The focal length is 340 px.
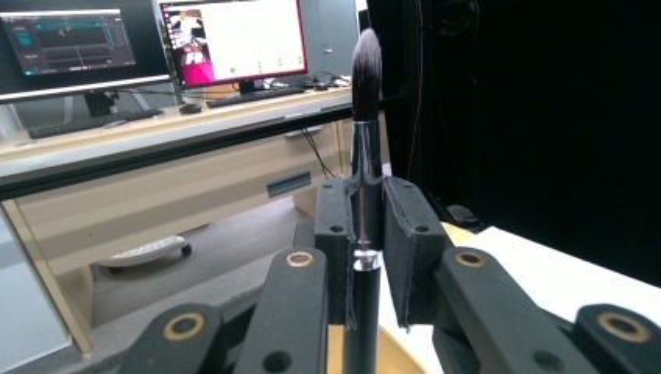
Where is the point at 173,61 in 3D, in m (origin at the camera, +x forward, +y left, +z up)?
(1.467, 0.686, 0.548)

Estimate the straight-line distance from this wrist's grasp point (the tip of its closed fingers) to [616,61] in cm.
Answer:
108.1

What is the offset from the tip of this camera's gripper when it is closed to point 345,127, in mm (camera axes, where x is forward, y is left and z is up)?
(1422, -54, 280)

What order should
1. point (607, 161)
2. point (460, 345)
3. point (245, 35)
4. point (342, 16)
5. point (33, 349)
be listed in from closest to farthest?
point (460, 345), point (607, 161), point (33, 349), point (245, 35), point (342, 16)

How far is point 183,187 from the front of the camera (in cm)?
126.3

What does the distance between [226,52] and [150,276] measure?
1.13 m

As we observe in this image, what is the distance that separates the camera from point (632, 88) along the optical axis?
0.84 m

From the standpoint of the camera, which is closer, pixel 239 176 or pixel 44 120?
pixel 239 176

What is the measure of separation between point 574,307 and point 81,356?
1.52 meters

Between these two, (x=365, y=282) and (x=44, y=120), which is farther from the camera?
(x=44, y=120)

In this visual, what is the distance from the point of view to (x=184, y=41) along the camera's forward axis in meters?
1.45

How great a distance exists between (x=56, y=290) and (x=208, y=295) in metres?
0.52

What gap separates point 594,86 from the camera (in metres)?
0.91

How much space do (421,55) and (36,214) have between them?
136.2cm

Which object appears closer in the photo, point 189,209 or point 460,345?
point 460,345

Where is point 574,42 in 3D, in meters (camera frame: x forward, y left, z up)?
(0.923, -0.670, 0.397)

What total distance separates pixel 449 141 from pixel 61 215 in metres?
1.41

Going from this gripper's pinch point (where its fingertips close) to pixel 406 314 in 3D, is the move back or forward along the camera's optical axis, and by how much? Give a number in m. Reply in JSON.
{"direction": "back", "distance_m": 0.033}

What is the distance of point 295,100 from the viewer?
53.64 inches

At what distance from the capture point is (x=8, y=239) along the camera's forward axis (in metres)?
1.00

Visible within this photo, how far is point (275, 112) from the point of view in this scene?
3.917ft

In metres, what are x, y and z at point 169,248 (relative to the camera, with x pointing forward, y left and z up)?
(1.660, 0.798, -0.303)

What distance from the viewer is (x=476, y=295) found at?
6.0 centimetres

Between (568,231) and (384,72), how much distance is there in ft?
2.69

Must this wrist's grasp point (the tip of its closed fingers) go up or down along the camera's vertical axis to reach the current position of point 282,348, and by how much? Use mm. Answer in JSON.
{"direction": "down", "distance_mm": 16}

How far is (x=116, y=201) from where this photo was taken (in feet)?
3.80

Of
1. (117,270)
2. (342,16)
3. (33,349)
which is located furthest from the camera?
(342,16)
